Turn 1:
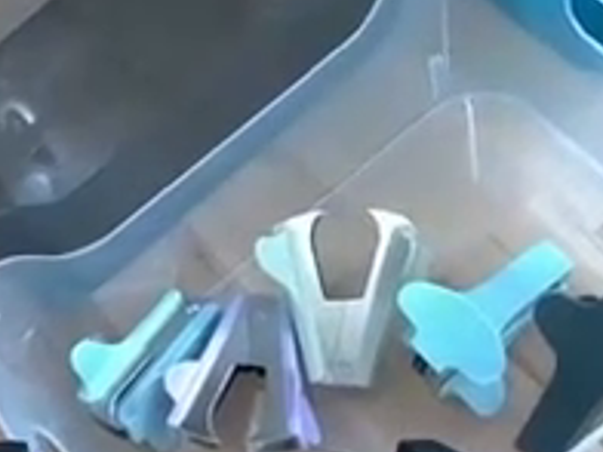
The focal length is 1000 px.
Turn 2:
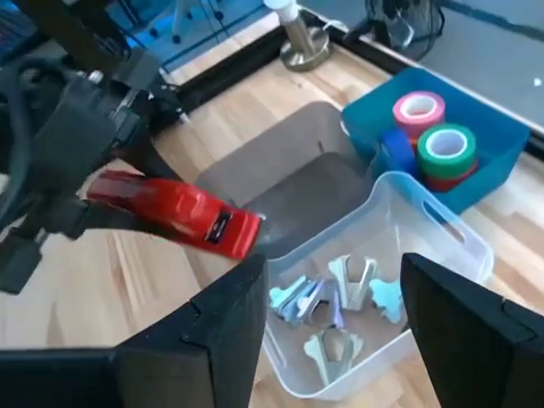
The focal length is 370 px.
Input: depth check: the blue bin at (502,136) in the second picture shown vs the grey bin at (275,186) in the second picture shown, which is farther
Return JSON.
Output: {"estimate": "grey bin"}
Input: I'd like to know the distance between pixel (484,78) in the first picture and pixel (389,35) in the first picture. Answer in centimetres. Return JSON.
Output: {"estimate_cm": 4.1}
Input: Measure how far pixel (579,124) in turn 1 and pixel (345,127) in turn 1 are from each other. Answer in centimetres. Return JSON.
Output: {"estimate_cm": 7.6}
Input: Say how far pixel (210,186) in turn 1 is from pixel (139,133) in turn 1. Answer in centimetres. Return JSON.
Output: {"estimate_cm": 4.2}
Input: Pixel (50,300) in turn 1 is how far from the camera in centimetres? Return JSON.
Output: {"estimate_cm": 32.4}
